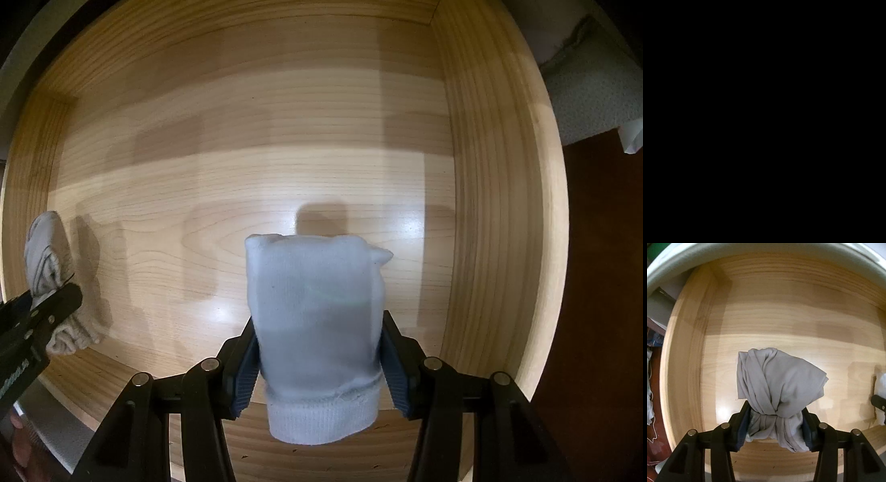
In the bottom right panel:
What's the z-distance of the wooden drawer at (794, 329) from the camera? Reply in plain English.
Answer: Its depth is about 16.2 centimeters.
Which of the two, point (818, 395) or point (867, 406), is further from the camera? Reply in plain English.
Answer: Point (867, 406), it's more distant.
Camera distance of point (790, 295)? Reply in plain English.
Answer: Approximately 16.9 centimeters.
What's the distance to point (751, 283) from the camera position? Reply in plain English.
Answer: It's 17.7 centimeters away.
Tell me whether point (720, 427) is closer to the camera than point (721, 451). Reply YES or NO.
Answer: NO
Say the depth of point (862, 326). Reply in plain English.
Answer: I'd say 15.7 centimeters.
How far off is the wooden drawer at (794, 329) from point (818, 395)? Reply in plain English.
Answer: The distance is about 10.4 centimeters.
